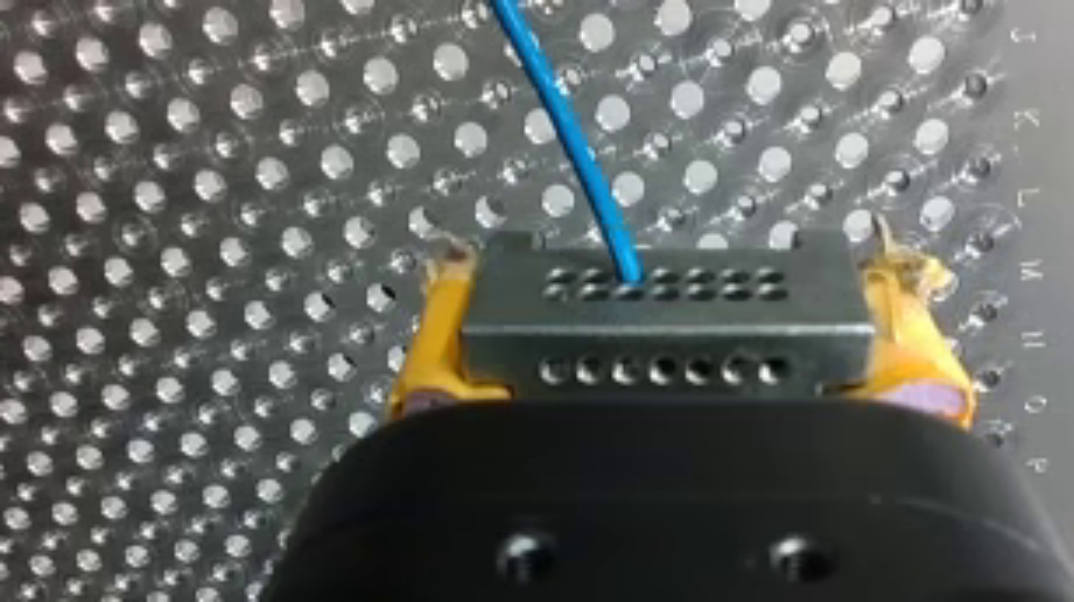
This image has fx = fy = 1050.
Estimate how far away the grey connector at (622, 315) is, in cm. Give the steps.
Real size ≈ 4.7 cm
Endpoints: (463, 315), (869, 315)
Size in pixels = 869 - 463 = 406 px
Distance from the camera = focal length × real size / size in pixels = 1050 × 4.7 / 406 = 12.2 cm
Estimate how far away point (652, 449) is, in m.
0.091
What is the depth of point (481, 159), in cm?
29.0
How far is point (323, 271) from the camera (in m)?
0.313
